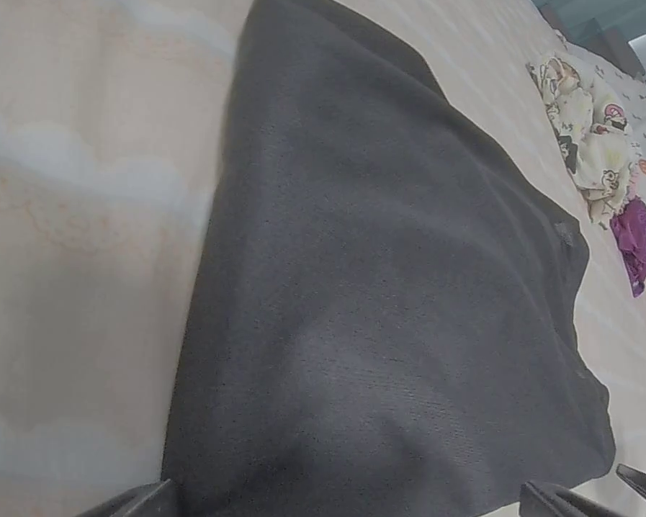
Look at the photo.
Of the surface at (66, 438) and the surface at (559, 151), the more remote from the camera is the surface at (559, 151).
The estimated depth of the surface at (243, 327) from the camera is 4 in.
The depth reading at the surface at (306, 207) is 5 in.
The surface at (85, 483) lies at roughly 3 in from the camera.
